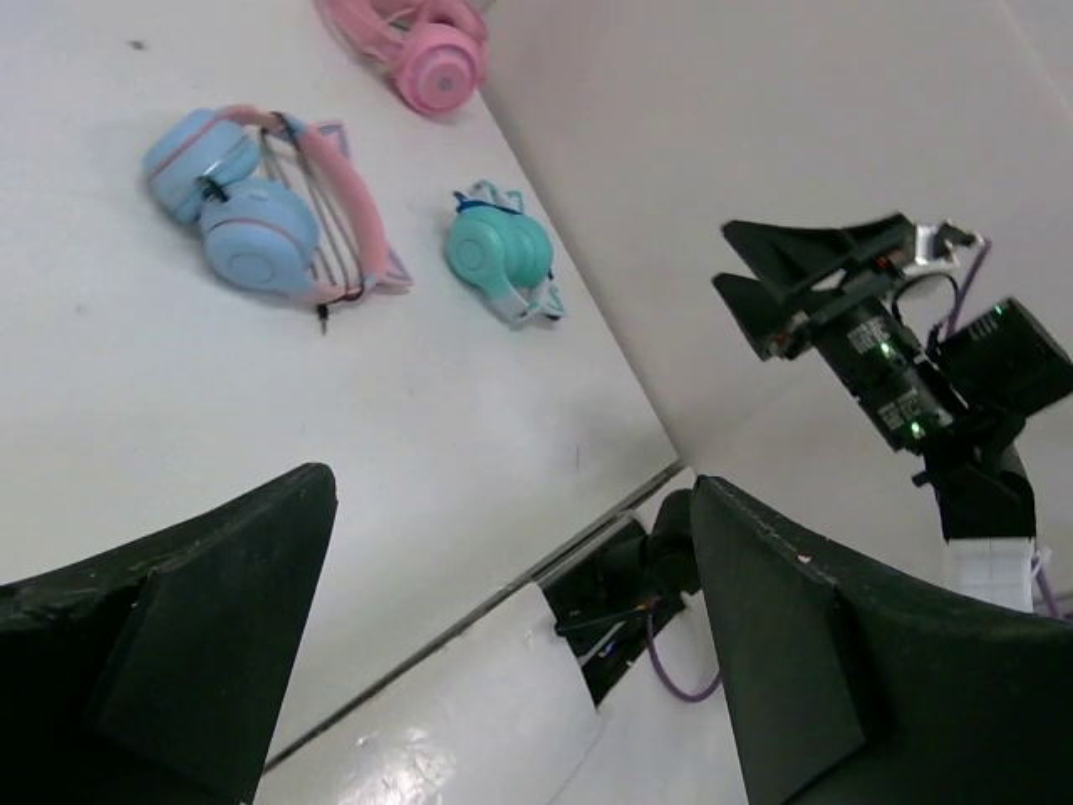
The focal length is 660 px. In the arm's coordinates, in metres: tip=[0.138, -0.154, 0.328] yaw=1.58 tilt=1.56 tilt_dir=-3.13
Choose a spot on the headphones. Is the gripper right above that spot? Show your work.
Headphones: pixel (259, 227)
Where the gripper would land: (77, 723)
Gap right in the image ≈ -0.032 m (measured in the arm's xy plane; from this camera angle, the point appears right of the landing spot)
Gap up in the image ≈ 0.305 m
Image right, in the arm's axes = (cos(yaw), sin(yaw)) = (cos(1.58), sin(1.58)) = (-0.009, 1.000)
Image up, in the arm's axes = (-sin(yaw), cos(yaw)) = (-1.000, -0.009)
Move = gap right × image right + gap up × image up = -0.032 × (-0.009, 1.000) + 0.305 × (-1.000, -0.009) = (-0.305, -0.035) m
Goal = tip + move = (0.138, -0.154) + (-0.305, -0.035) = (-0.167, -0.189) m
Distance to move = √((-0.305)² + (-0.035)²) = 0.307 m
Lined up (within 0.02 m)? 0.307 ≥ 0.02, so no
